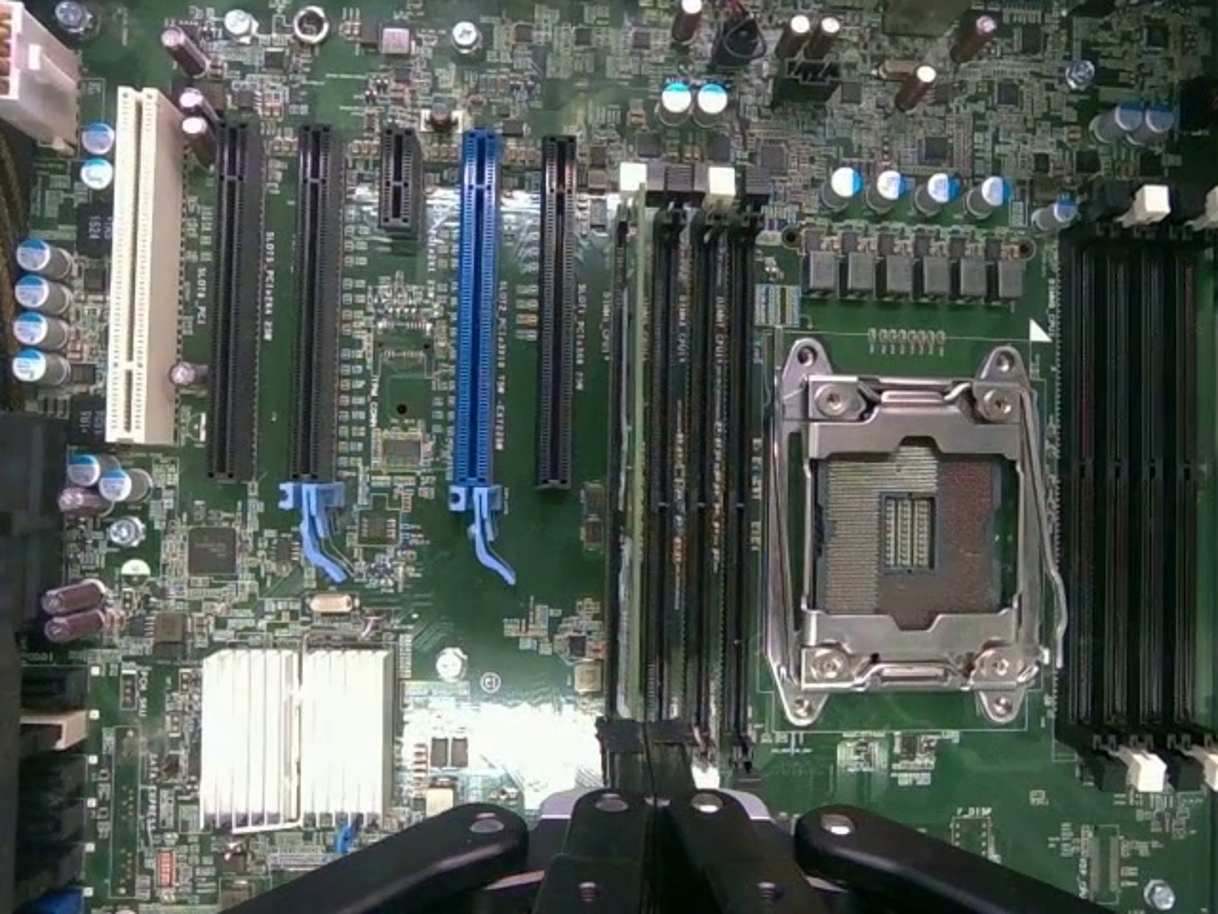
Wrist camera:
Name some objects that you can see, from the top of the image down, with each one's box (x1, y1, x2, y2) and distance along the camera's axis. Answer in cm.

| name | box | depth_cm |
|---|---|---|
| green computer motherboard | [25, 0, 1218, 914] | 20.0 |
| cylindrical capacitor | [950, 15, 999, 65] | 20.1 |
| cylindrical capacitor | [160, 25, 209, 78] | 18.4 |
| cylindrical capacitor | [894, 65, 936, 112] | 19.7 |
| white PCI slot | [107, 88, 185, 446] | 18.2 |
| cylindrical capacitor | [1090, 103, 1144, 143] | 20.8 |
| black expansion slot | [207, 122, 265, 482] | 19.0 |
| black expansion slot | [291, 126, 344, 480] | 19.5 |
| blue expansion slot | [449, 129, 516, 585] | 19.0 |
| black expansion slot | [535, 135, 577, 489] | 19.8 |
| cylindrical capacitor | [820, 166, 862, 211] | 20.0 |
| cylindrical capacitor | [965, 177, 1007, 219] | 20.2 |
| cylindrical capacitor | [15, 238, 74, 280] | 18.5 |
| cylindrical capacitor | [15, 274, 72, 316] | 18.5 |
| cylindrical capacitor | [11, 312, 70, 350] | 18.5 |
| cylindrical capacitor | [11, 348, 72, 387] | 18.5 |
| cylindrical capacitor | [97, 468, 152, 503] | 18.5 |
| cylindrical capacitor | [40, 579, 108, 615] | 18.7 |
| cylindrical capacitor | [44, 609, 110, 644] | 18.1 |

